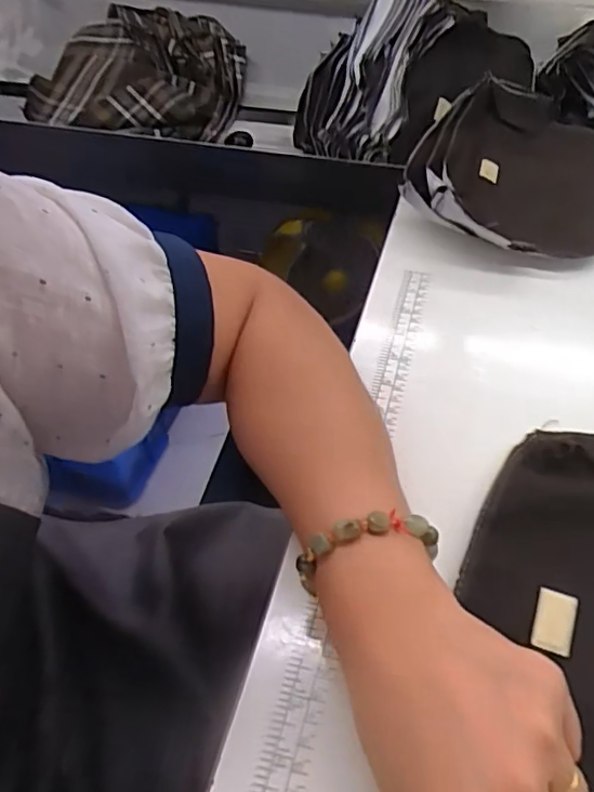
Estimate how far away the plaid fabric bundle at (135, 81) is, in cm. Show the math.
Edges: (34, 75), (243, 97)
Physical span: about 28.0 cm
Span in pixels = sqrt((243 - 34)^2 + (97 - 75)^2) = 210 px
Focal length: about 610 px
Distance from the camera = focal length * physical span / span in pixels = 610 * 28.0 / 210 = 81.3 cm
